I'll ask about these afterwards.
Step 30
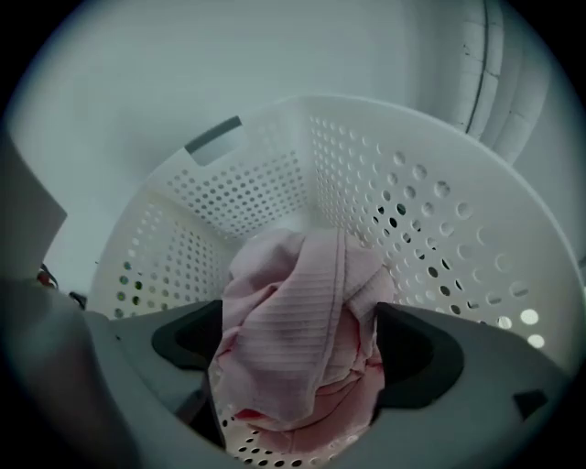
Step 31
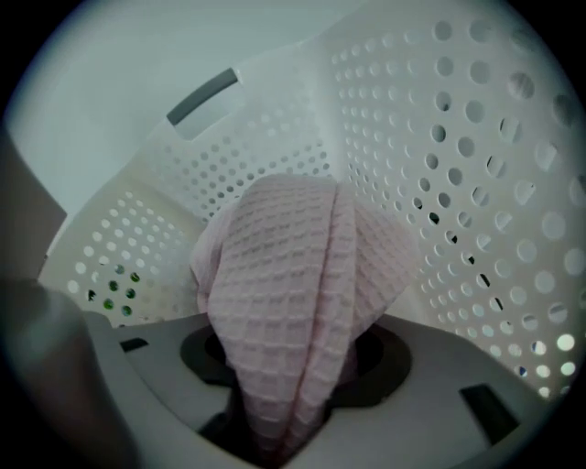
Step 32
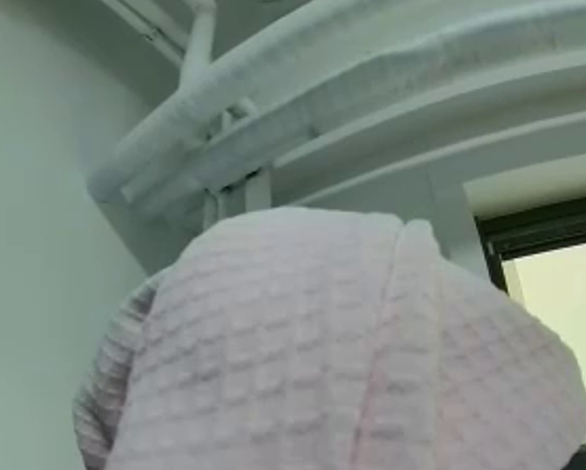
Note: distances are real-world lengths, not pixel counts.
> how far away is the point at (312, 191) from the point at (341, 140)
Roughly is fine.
220 mm
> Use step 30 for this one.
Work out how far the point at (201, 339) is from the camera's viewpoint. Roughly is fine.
50 mm
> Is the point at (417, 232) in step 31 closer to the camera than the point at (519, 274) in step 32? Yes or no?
yes
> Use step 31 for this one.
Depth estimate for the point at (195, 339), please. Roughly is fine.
57 mm
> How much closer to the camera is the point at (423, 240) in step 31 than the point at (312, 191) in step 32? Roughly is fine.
1113 mm
